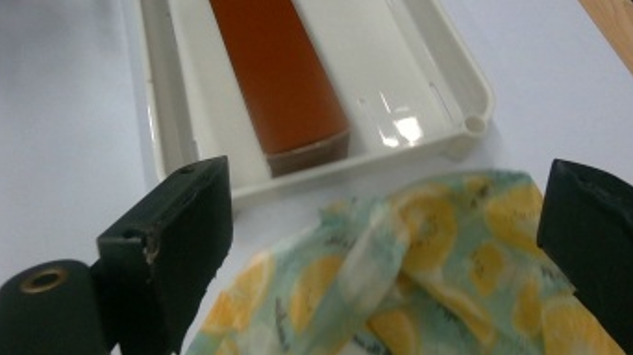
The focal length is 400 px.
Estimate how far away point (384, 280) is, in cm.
16.0
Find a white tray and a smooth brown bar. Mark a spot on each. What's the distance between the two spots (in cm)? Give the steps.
White tray: at (409, 84), depth ≈ 29.9 cm
Smooth brown bar: at (295, 111), depth ≈ 21.5 cm
Offset across the image ≈ 8.1 cm
Depth offset = 29.9 − 21.5 = 8.4 cm
Distance = √(offset across the image² + depth offset²) = √(8.1² + 8.4²) = 11.7 cm
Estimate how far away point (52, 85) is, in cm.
27.6
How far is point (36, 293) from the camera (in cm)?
5.8
